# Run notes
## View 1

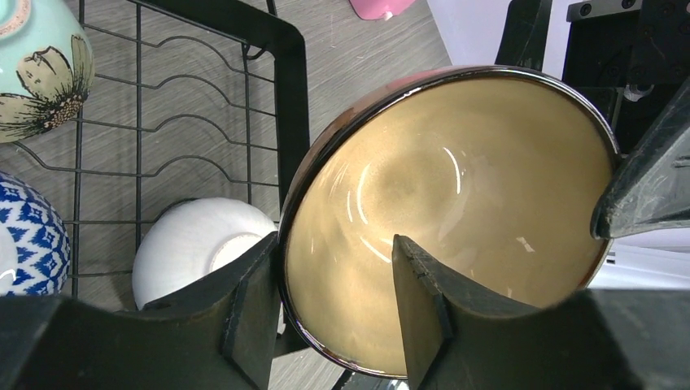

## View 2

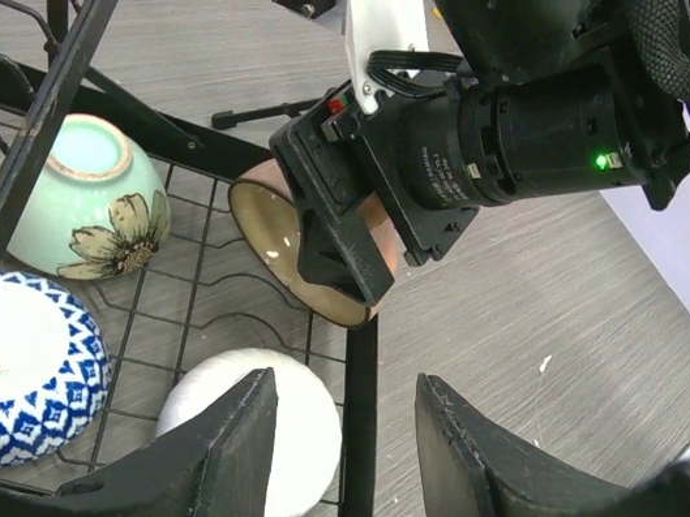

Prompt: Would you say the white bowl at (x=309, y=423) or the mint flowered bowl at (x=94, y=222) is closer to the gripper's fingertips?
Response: the white bowl

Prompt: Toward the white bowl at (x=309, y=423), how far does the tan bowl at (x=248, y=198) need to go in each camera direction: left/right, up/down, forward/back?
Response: 4.6 centimeters right, then 14.4 centimeters down, then 4.9 centimeters back

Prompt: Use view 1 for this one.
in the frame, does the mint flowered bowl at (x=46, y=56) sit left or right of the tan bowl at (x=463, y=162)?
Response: left

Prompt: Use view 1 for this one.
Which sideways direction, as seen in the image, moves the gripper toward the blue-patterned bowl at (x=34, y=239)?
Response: left

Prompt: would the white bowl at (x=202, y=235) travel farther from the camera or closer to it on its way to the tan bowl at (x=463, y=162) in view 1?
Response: closer

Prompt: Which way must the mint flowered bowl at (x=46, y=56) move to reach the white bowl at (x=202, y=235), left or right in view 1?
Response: right

